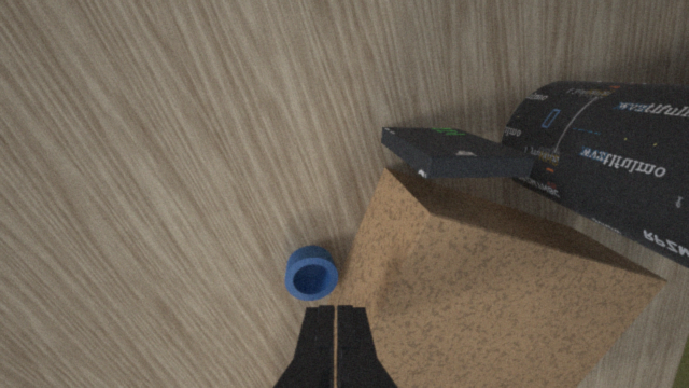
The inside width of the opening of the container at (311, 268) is 23 mm.
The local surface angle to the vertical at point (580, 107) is 0°.
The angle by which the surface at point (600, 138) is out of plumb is 0°.
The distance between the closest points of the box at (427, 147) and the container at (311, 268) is 75 mm.
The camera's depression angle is 65°.
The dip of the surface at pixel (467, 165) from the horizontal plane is 0°.
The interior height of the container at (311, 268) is 13 mm.
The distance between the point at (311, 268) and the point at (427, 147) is 113 mm.
